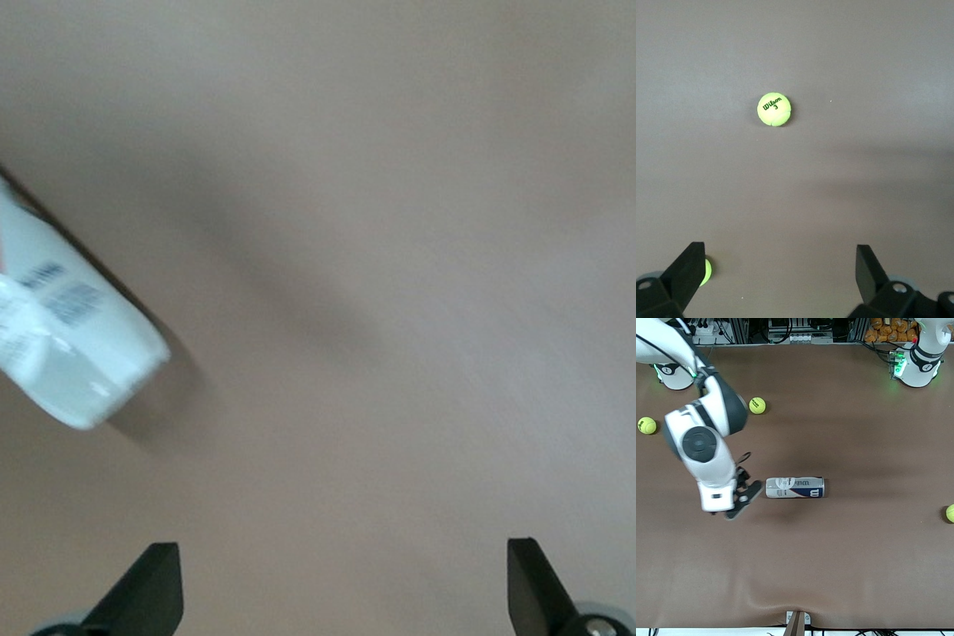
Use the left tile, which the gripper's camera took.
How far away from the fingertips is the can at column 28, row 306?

approx. 23.9 cm

